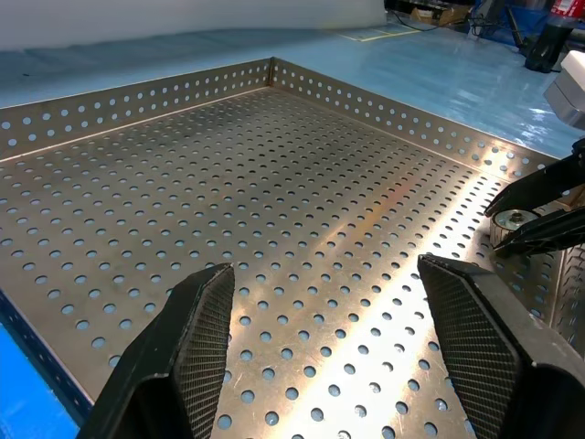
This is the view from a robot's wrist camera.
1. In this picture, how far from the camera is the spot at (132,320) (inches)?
7.7 in.
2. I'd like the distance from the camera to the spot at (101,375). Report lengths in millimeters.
168 mm.
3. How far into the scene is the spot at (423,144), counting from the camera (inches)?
16.4 in.
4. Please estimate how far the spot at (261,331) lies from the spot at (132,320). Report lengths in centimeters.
7.1 cm.
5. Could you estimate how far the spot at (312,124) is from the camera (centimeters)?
42.4 cm.
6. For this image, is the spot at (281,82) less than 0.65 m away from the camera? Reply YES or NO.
YES.
